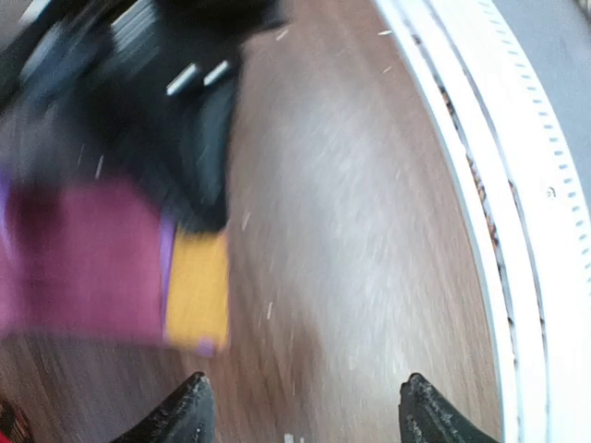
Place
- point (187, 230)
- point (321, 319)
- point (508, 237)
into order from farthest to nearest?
point (508, 237) → point (321, 319) → point (187, 230)

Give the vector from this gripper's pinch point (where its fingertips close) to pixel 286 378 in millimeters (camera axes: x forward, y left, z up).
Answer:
(42, 9, -17)

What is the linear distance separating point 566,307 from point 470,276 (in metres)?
0.097

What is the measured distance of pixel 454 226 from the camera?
0.158 metres

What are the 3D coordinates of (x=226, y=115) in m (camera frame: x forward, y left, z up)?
(0.114, 0.030, 0.045)

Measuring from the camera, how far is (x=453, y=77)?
17.4cm

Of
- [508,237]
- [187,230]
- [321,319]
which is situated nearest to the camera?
[187,230]

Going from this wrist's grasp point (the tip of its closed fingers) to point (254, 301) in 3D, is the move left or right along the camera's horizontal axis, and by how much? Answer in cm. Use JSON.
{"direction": "left", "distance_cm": 2.4}

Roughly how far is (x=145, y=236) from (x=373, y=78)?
151 millimetres

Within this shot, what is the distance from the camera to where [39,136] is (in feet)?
0.436

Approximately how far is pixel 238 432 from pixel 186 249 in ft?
0.302

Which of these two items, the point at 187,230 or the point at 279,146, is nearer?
the point at 187,230

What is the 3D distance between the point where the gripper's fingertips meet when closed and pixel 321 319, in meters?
0.050

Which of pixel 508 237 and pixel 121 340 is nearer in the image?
pixel 121 340

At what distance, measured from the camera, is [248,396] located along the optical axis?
13.1 cm

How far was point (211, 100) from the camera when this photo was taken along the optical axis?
0.109 metres

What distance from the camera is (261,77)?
0.509 ft

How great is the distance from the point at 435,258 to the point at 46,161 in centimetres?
22.3

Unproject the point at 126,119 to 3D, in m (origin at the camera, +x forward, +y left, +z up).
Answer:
(0.073, 0.049, 0.031)

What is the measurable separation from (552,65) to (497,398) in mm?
282

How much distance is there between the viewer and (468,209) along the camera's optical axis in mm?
161

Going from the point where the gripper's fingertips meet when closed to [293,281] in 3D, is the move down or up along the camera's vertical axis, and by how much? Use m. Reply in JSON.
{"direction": "up", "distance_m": 0.030}

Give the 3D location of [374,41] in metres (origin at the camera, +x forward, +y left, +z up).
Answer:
(0.170, -0.045, 0.120)

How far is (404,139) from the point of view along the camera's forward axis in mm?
161

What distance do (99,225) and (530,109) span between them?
289mm

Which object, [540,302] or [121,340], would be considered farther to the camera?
[540,302]

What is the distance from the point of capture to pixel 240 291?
0.454 ft
